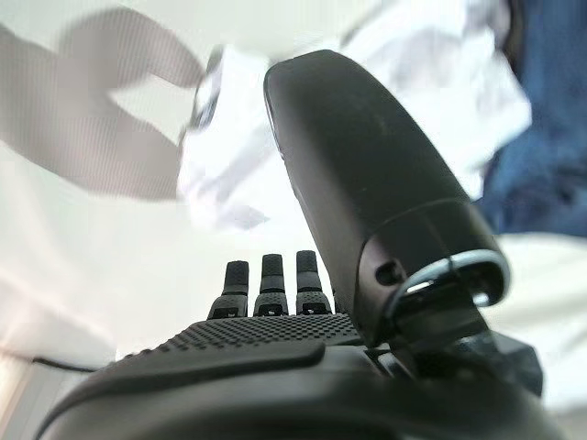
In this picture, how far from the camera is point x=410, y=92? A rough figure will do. 21cm
